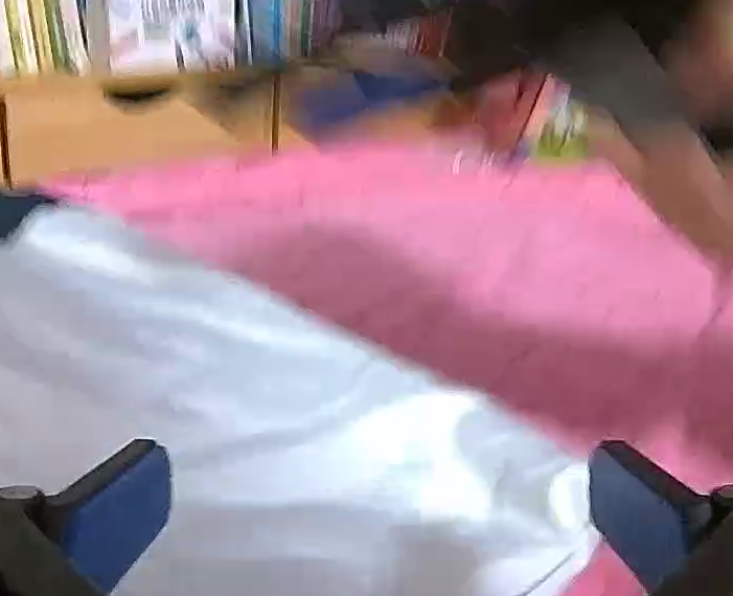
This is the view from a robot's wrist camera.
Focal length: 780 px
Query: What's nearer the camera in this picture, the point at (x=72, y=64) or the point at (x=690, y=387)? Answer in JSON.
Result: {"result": "point at (x=690, y=387)"}
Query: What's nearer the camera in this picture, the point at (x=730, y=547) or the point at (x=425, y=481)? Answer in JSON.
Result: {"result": "point at (x=730, y=547)"}
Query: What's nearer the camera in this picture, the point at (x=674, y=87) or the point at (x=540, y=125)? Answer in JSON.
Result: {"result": "point at (x=674, y=87)"}
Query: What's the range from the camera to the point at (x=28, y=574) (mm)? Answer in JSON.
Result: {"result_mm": 75}
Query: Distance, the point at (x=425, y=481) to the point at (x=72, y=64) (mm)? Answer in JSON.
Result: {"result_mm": 535}
